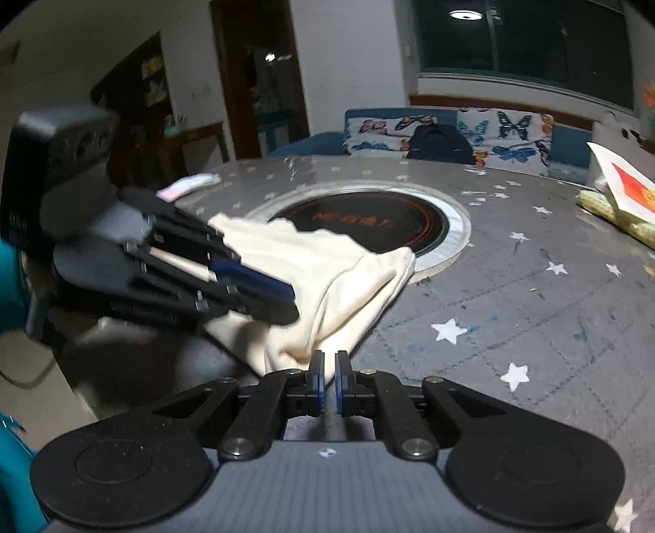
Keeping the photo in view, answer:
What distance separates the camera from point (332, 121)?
2.058 metres

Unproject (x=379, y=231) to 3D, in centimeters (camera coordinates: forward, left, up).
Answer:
(34.5, -5.9, 6.1)

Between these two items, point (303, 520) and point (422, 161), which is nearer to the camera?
point (303, 520)

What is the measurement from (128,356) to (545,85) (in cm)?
271.0

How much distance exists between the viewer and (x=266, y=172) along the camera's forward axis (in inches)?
25.58

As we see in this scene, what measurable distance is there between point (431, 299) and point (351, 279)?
6.5cm

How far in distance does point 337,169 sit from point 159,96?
3.456 meters

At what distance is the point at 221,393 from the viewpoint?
0.084 m

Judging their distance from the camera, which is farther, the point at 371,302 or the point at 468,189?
the point at 468,189

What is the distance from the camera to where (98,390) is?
0.595 ft

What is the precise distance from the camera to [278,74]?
3.152 m

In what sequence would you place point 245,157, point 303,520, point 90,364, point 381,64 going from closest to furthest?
1. point 303,520
2. point 90,364
3. point 381,64
4. point 245,157

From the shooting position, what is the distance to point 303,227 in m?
0.376

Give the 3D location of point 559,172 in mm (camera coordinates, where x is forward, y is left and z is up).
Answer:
(1292, -1336, 644)

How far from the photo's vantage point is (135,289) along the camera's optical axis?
119mm

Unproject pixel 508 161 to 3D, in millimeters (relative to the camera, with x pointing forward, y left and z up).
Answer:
(1373, -1000, 679)

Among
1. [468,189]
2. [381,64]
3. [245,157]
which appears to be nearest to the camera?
[468,189]

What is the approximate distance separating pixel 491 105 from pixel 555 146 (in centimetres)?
65.7

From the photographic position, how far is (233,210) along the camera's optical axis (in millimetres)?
460

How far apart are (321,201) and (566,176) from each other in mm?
1703

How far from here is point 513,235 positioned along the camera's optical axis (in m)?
0.295

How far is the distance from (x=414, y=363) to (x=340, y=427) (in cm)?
6.2

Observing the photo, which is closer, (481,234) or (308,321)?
(308,321)
